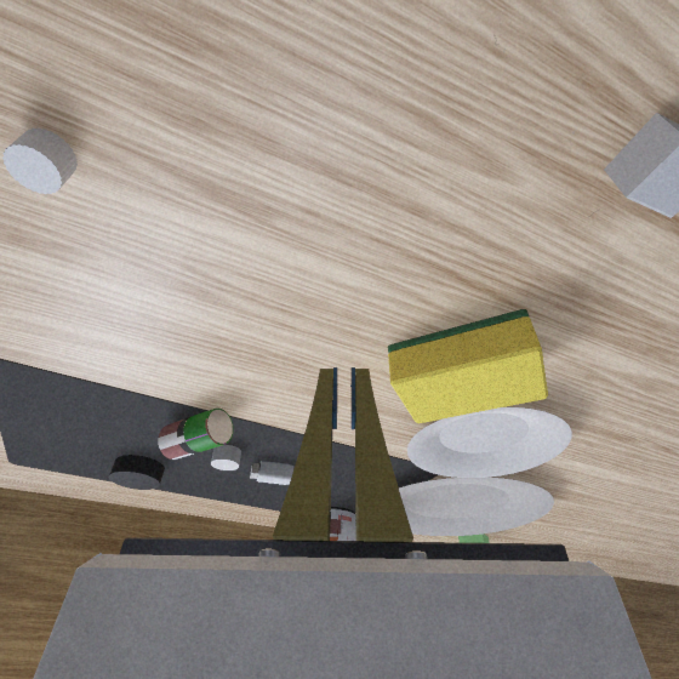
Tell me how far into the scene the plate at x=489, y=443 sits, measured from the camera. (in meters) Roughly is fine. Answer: Depth: 0.41 meters.
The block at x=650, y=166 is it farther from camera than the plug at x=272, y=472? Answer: No.
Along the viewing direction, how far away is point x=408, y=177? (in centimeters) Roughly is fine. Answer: It's about 20 centimeters away.
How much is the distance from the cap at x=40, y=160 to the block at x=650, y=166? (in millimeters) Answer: That's roughly 260 millimeters.
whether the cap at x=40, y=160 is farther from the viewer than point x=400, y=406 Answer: No.
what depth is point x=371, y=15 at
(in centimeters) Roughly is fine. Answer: 15 centimeters from the camera.
